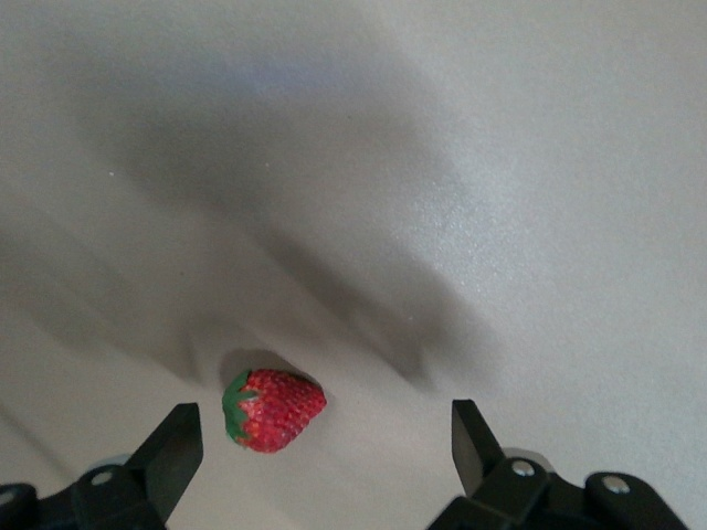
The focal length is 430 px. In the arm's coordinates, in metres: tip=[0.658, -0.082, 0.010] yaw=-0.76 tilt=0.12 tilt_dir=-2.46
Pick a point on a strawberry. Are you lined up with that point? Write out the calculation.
Strawberry: at (271, 405)
Where the gripper would land: (330, 398)
Offset right in the image ≈ -0.020 m
Offset up in the image ≈ 0.010 m
Image right, in the arm's axes = (cos(yaw), sin(yaw)) = (cos(-0.76), sin(-0.76)) = (0.725, -0.689)
Image up, in the arm's axes = (-sin(yaw), cos(yaw)) = (0.689, 0.725)
Move = offset right × image right + offset up × image up = -0.020 × (0.725, -0.689) + 0.010 × (0.689, 0.725) = (-0.008, 0.021) m
Target = tip + move = (0.658, -0.082) + (-0.008, 0.021) = (0.650, -0.061) m
Length of the move = √((-0.008)² + 0.021²) = 0.022 m
Lined up (within 0.02 m)? 0.022 ≥ 0.02, so no
